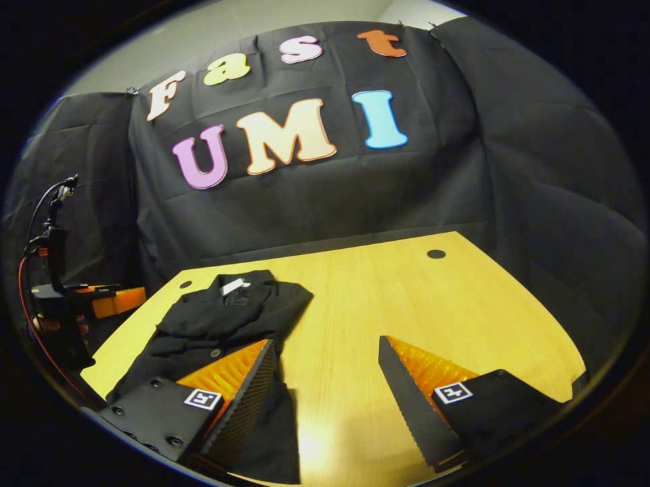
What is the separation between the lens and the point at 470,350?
245mm

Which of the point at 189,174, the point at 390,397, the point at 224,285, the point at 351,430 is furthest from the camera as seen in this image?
the point at 189,174

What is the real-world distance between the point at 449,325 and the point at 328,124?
0.833 m

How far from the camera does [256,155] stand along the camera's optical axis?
82.2cm

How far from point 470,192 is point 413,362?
3.169 ft

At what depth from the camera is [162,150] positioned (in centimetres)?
80.8

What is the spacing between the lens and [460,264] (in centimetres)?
48.0

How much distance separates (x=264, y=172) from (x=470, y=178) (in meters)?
0.863

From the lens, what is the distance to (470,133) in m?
0.698

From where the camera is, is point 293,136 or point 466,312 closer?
point 466,312

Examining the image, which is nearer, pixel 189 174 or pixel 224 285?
pixel 224 285

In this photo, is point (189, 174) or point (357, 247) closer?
point (357, 247)

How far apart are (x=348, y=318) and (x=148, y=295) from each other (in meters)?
1.195

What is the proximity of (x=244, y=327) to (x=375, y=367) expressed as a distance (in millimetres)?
241

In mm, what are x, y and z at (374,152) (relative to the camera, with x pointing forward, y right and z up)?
(785, 189, 402)

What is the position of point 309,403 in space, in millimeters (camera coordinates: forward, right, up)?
(220, -20, -236)

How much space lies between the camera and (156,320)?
472mm

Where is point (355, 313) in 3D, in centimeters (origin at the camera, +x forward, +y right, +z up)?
(40.1, 5.8, -14.9)

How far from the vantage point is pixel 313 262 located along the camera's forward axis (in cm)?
67.4

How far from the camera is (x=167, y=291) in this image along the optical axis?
26.42 inches

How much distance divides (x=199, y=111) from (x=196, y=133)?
13.2 centimetres

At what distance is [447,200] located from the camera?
32.50 inches

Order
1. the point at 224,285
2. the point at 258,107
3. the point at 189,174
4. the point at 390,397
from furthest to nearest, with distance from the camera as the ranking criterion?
the point at 189,174 → the point at 258,107 → the point at 224,285 → the point at 390,397
